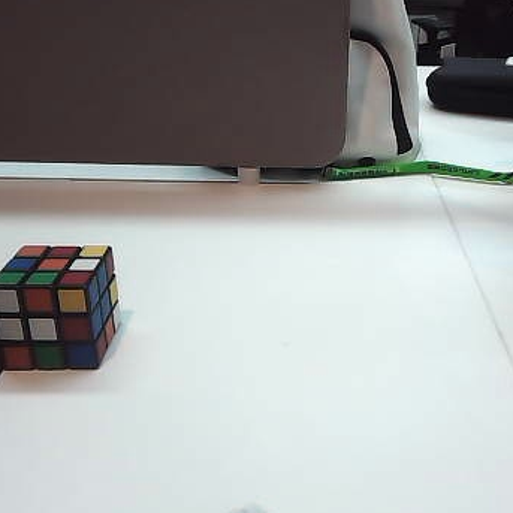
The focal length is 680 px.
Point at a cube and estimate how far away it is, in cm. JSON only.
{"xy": [56, 308], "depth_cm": 39.6}
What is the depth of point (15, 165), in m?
0.759
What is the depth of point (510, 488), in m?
0.332
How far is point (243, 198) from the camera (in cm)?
68.4
